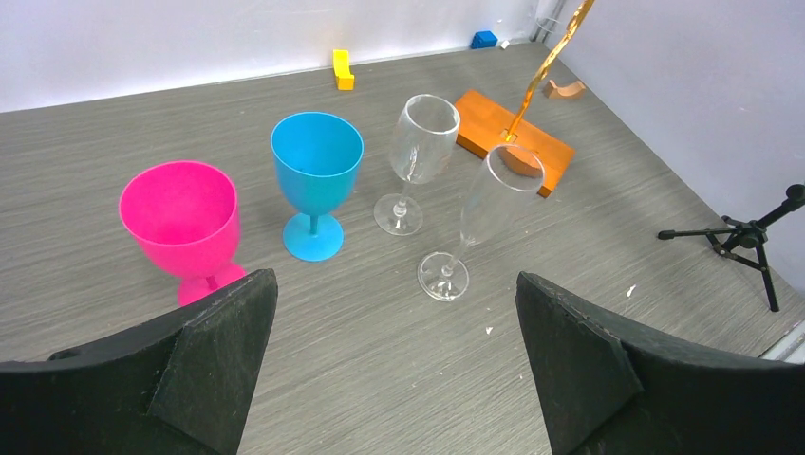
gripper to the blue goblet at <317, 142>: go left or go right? left
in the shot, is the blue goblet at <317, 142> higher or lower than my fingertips higher
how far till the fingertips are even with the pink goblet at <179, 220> 17 centimeters
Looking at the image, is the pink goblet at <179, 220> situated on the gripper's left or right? left
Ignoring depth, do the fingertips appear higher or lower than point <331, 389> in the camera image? higher
